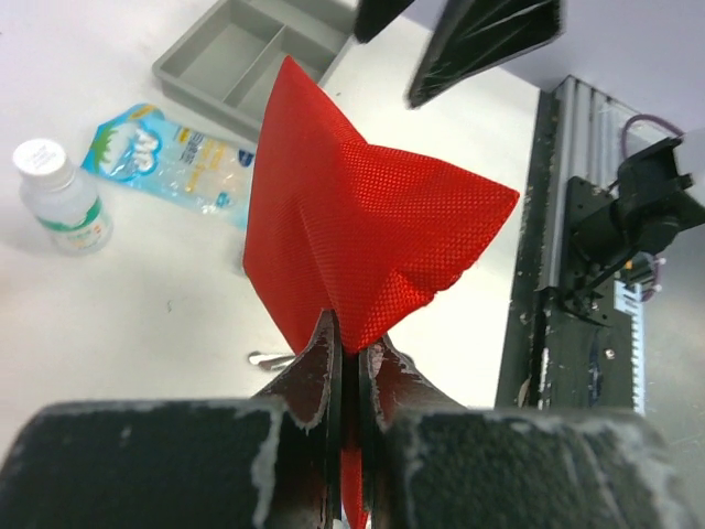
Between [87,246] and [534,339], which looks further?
[534,339]

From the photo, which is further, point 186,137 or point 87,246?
point 186,137

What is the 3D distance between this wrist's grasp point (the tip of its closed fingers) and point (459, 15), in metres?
0.15

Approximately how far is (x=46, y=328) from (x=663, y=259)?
677 mm

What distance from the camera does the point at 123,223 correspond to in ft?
1.21

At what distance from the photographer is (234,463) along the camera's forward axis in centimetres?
3.3

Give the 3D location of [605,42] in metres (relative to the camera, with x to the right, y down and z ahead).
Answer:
(0.355, -0.320, 0.614)

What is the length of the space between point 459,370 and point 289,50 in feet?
1.32

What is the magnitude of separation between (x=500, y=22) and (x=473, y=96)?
1.301 feet

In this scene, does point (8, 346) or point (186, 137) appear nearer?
point (8, 346)

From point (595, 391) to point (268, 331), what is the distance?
34.0 centimetres

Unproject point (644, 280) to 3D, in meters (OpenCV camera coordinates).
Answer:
(0.357, 0.021, 0.532)

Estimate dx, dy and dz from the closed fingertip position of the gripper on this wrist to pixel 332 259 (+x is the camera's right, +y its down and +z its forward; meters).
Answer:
(-0.005, -0.020, -0.032)

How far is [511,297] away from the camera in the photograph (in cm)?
47.9

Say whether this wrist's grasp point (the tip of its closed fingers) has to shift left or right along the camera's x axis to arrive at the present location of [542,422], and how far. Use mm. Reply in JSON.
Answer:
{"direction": "right", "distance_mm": 17}

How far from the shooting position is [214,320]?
359 mm

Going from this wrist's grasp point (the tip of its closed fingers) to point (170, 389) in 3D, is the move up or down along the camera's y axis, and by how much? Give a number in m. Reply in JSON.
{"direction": "down", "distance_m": 0.077}

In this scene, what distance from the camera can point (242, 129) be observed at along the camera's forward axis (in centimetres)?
42.4

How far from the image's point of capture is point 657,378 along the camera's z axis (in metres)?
0.48

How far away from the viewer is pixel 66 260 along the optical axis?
0.34 metres

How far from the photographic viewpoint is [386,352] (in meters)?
0.10

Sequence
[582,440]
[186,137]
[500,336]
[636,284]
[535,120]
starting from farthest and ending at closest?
[535,120]
[636,284]
[500,336]
[186,137]
[582,440]

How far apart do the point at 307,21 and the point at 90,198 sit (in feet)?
1.21

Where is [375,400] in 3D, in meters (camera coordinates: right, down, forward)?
(0.003, 0.024, 0.075)

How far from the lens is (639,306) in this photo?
51.3 cm

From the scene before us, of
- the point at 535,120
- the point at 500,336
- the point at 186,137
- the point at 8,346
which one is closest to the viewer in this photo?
the point at 8,346

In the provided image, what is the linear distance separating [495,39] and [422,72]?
4.0 cm
